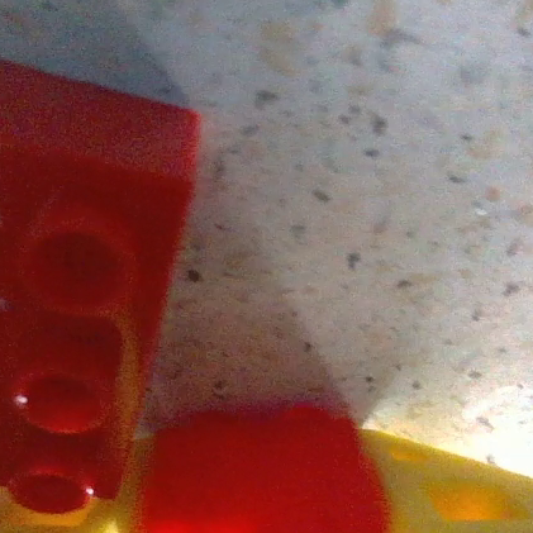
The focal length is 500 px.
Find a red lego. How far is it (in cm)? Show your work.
Position in the image: (260, 475)
Edges: (142, 487), (381, 487)
Size in pixels = 381 - 142 = 239 px
Actual size ≈ 3.4 cm
Distance = focal length × actual size / size in pixels = 500 × 3.4 / 239 = 7.1 cm
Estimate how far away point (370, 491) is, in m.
0.07
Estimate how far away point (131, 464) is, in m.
0.08
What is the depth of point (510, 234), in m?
0.07
